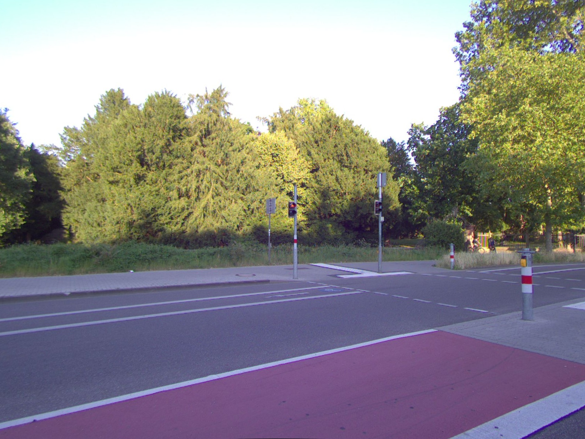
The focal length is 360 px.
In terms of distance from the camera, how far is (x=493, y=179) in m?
26.5

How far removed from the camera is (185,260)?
1648cm

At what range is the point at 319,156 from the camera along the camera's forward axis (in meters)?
40.5

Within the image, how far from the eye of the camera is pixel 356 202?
37.5 m

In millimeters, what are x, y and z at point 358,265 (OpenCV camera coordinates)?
(3308, 2198, 18228)

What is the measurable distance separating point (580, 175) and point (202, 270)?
936 inches

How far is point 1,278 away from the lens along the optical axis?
11.6 meters

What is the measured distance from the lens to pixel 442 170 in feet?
159

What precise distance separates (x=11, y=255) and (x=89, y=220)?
74.6 feet

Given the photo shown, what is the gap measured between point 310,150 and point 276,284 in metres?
30.6

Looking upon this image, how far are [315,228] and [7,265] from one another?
28245 millimetres

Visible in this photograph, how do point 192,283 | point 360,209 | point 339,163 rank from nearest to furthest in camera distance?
point 192,283, point 360,209, point 339,163

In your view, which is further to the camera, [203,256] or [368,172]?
[368,172]

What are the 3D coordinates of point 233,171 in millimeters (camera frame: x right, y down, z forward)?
(-5742, -4471, 34561)

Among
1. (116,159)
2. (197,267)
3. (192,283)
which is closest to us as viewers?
(192,283)

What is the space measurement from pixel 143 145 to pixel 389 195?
81.9ft

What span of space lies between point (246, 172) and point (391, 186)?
16465 mm

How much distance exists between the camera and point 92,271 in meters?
13.7

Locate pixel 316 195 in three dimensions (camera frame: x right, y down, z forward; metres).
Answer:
(2.50, -2.48, 38.64)

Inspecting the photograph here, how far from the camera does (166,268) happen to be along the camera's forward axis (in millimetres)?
15164

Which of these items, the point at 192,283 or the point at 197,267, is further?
the point at 197,267

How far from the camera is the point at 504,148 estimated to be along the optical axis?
84.1ft

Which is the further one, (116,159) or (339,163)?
(339,163)
